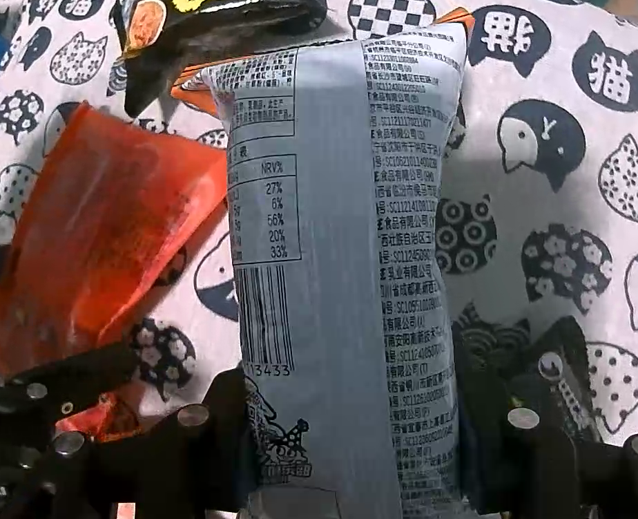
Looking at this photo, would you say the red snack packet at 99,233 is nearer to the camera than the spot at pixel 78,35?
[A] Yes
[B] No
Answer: A
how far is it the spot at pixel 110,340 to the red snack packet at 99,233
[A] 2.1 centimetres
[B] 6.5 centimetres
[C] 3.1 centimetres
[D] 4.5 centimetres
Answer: D
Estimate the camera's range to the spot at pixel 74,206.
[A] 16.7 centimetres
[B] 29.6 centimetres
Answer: A
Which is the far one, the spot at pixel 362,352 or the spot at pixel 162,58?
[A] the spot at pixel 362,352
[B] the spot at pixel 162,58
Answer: B
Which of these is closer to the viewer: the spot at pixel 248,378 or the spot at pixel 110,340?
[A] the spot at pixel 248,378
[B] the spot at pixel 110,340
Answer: A
